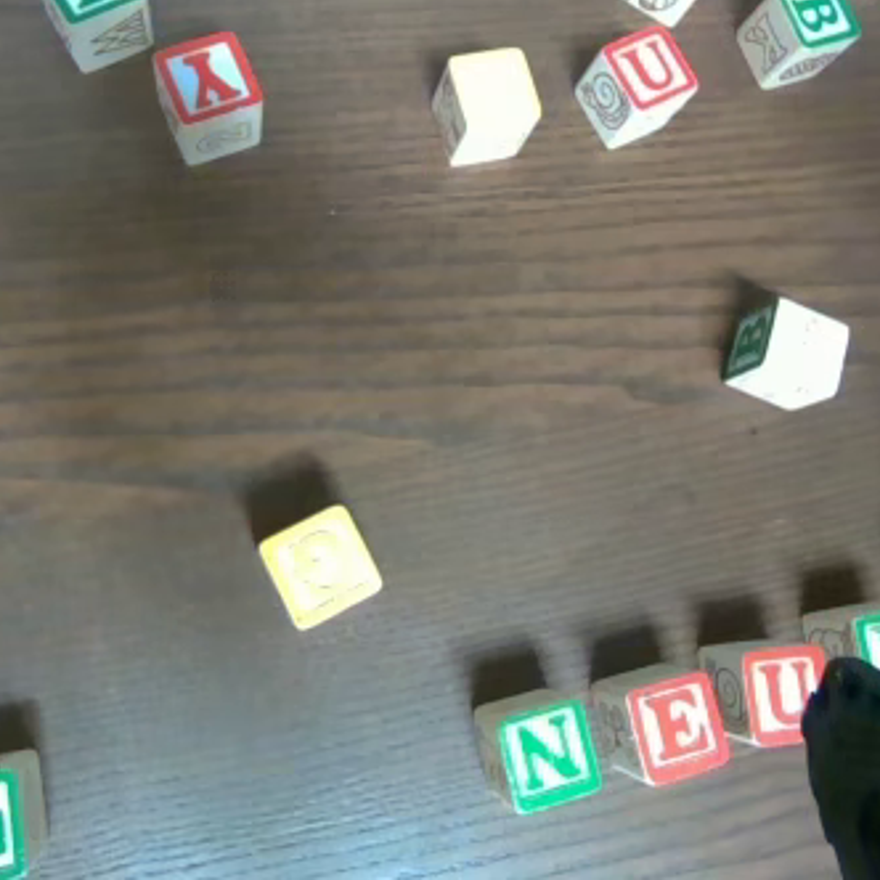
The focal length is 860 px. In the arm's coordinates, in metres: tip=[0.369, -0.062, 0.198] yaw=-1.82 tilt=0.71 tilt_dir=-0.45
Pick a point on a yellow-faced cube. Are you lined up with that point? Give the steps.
Yellow-faced cube: pixel (322, 571)
Where the gripper would land if lowered straight down: (272, 644)
Offset right in the picture ~ 0.013 m
Offset up in the picture ~ 0.024 m
Picture right, in the arm's axes = (cos(yaw), sin(yaw)) = (cos(-1.82), sin(-1.82)) = (-0.247, -0.969)
Picture up, in the arm's axes = (-sin(yaw), cos(yaw)) = (0.969, -0.247)
Move = offset right * picture right + offset up * picture up = 0.013 * (-0.247, -0.969) + 0.024 * (0.969, -0.247) = (0.020, -0.019) m
Target = tip + move = (0.369, -0.062) + (0.020, -0.019) = (0.389, -0.081) m
Distance to move = sqrt(0.020**2 + (-0.019)**2) = 0.028 m
Lined up (within 0.02 m)? 0.028 >= 0.02, so no
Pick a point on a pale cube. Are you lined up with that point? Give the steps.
Pale cube: pixel (489, 110)
Where the gripper would land if lowered straight down: (272, 644)
Offset right in the picture ~ 0.067 m
Offset up in the picture ~ 0.188 m
Picture right, in the arm's axes = (cos(yaw), sin(yaw)) = (cos(-1.82), sin(-1.82)) = (-0.247, -0.969)
Picture up, in the arm's axes = (-sin(yaw), cos(yaw)) = (0.969, -0.247)
Move = offset right * picture right + offset up * picture up = 0.067 * (-0.247, -0.969) + 0.188 * (0.969, -0.247) = (0.166, -0.111) m
Target = tip + move = (0.369, -0.062) + (0.166, -0.111) = (0.535, -0.173) m
Distance to move = sqrt(0.166**2 + (-0.111)**2) = 0.200 m
Lined up (within 0.02 m)? 0.200 >= 0.02, so no
